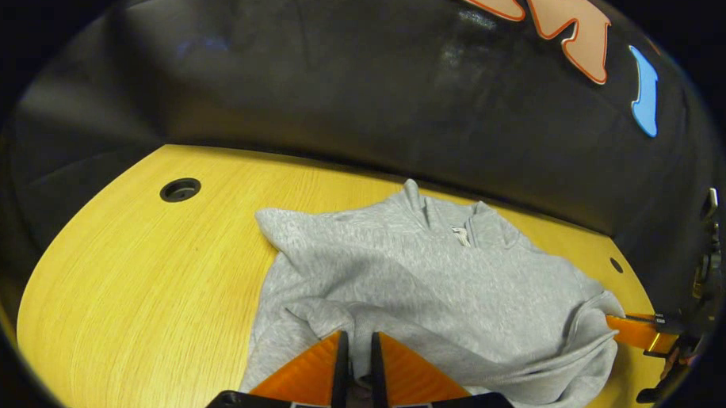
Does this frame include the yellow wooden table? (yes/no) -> yes
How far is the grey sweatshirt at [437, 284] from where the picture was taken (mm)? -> 216
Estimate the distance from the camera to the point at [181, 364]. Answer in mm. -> 94
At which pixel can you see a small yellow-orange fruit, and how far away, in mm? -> not found
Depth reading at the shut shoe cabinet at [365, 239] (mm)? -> no shut shoe cabinet in view
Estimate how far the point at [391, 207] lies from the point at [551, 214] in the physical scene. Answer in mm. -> 372
